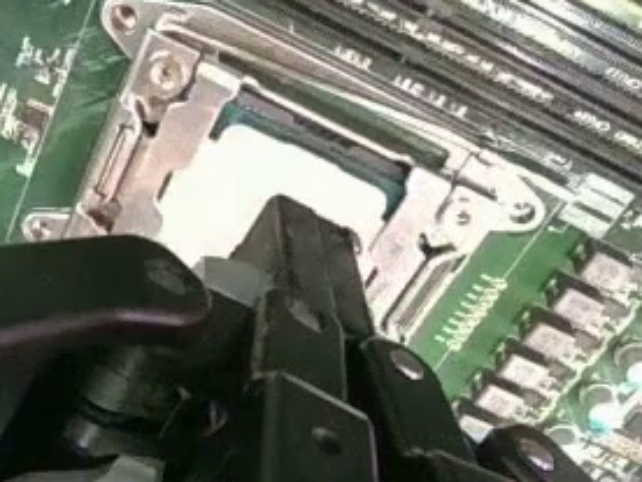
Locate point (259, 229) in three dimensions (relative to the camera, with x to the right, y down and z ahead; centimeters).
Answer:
(-1.1, -0.2, 15.5)

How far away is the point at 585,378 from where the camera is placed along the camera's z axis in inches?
9.06

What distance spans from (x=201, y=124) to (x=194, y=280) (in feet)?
0.278

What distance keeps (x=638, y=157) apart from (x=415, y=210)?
0.047m

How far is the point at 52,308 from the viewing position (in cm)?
9.4

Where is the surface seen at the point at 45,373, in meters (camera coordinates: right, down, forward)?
(-0.032, 0.015, 0.103)

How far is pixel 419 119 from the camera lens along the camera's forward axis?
0.197 m

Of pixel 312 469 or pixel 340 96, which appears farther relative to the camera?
pixel 340 96

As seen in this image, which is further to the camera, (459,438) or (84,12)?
(84,12)

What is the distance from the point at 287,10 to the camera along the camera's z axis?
18.6 centimetres

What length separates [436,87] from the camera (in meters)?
0.193

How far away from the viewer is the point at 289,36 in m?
0.189

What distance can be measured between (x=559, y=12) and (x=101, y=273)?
0.118 m

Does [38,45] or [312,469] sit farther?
[38,45]

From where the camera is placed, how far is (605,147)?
197 millimetres

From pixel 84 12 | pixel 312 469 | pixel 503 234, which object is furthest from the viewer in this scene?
pixel 503 234

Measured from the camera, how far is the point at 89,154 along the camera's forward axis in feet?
0.675

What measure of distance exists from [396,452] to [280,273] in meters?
0.040

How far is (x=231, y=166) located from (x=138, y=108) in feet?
0.076

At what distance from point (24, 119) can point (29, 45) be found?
0.056 feet

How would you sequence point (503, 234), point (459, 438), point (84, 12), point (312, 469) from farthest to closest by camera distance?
point (503, 234)
point (84, 12)
point (459, 438)
point (312, 469)

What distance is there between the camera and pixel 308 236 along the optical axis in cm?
15.0

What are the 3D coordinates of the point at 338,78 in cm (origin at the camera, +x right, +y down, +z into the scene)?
(0.3, -3.3, 19.2)
